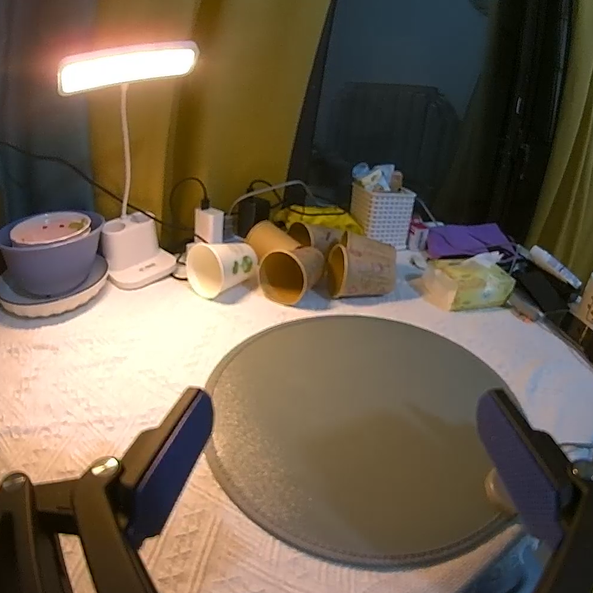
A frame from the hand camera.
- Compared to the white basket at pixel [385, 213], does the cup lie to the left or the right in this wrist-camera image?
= left
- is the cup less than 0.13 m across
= yes
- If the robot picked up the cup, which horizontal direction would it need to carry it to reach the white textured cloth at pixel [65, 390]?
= left
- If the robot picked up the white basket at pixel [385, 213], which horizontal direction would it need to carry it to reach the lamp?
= left
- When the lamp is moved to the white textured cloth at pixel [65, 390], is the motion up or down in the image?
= down
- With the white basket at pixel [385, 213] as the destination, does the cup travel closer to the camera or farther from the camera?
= farther
